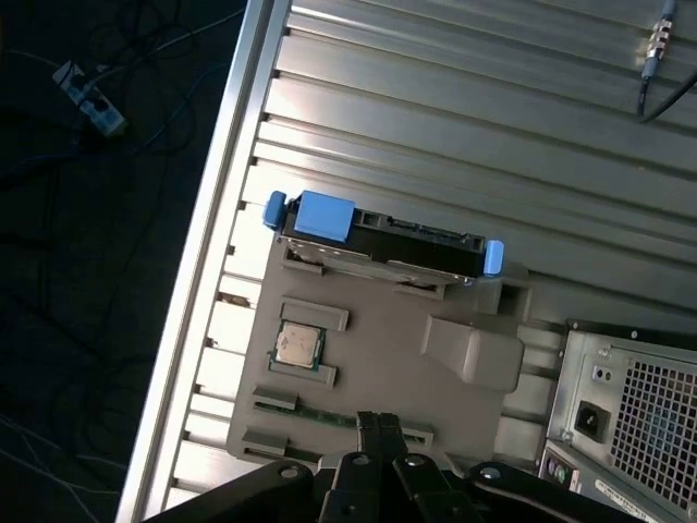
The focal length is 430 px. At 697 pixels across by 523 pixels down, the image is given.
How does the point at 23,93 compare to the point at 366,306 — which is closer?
the point at 366,306

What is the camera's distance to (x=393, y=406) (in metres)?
0.356

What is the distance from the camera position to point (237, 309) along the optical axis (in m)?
0.363

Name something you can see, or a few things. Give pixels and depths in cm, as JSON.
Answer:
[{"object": "ribbed bench", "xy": [457, 99], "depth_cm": 37.6}, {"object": "disk", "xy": [381, 245], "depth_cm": 21.4}, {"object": "grey holder tray", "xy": [370, 327], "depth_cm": 35.7}, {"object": "light-blue rails", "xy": [321, 215], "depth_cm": 20.8}]

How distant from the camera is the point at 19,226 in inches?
44.68

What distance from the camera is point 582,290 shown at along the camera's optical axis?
14.64 inches

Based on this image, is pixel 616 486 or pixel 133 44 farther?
pixel 133 44

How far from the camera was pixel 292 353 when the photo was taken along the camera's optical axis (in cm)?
34.5

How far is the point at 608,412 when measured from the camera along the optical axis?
12.17 inches

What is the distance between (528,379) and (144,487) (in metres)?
0.335

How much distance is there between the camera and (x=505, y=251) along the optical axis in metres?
0.371

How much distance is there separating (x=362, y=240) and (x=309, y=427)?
204 mm

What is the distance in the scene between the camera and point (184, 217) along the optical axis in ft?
3.805

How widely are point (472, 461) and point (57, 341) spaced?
3.849 ft

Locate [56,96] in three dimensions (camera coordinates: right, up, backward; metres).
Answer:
(-0.790, 0.462, -1.150)

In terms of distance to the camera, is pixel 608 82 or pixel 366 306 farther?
pixel 608 82

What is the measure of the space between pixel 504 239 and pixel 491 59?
160mm

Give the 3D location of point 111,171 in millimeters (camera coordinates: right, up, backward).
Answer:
(-642, 259, -1158)
